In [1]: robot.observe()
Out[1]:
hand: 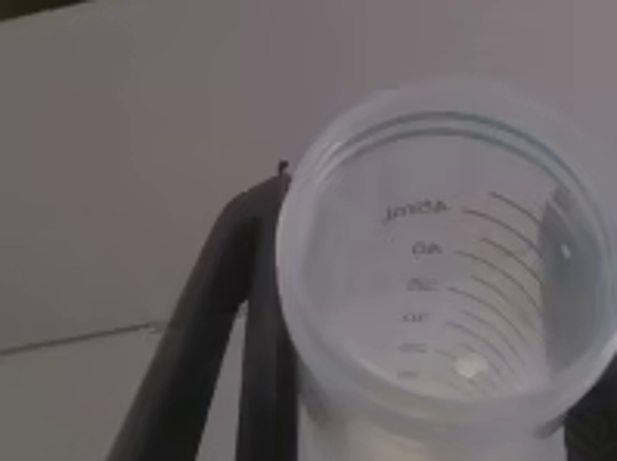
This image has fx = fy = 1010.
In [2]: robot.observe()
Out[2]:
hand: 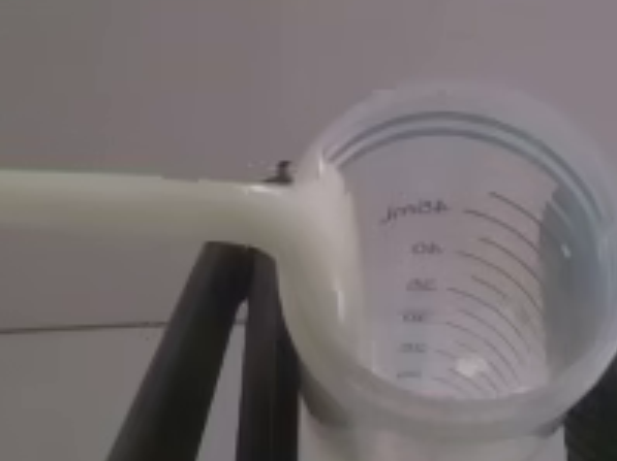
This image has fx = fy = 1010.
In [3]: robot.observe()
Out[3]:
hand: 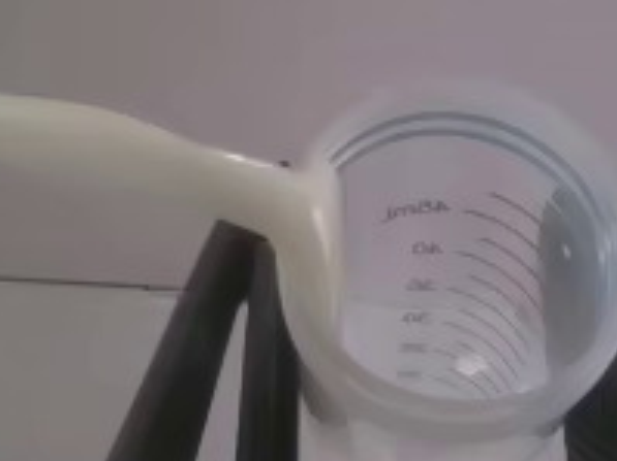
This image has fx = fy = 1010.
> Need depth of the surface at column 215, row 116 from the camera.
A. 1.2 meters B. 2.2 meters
A
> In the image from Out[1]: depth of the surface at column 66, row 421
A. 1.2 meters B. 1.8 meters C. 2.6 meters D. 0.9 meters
A
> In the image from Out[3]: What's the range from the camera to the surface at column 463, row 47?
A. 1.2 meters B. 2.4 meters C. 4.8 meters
A
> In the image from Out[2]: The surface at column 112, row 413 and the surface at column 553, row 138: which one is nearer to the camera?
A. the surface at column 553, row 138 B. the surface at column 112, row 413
A
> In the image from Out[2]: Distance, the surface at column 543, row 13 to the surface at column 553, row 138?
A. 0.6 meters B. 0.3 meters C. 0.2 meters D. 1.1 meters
D
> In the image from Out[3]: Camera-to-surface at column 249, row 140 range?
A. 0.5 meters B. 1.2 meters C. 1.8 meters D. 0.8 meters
B
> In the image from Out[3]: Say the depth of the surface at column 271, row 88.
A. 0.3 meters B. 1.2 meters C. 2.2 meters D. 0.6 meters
B
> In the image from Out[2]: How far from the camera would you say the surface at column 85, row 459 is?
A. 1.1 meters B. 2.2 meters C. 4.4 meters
A
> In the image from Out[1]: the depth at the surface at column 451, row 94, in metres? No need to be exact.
0.1 meters
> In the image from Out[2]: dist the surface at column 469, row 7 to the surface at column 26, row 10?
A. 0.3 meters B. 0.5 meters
B
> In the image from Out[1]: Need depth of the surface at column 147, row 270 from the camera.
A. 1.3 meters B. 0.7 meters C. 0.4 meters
A
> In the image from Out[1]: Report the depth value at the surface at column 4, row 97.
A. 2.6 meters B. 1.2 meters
B
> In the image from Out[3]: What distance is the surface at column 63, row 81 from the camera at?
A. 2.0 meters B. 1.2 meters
B
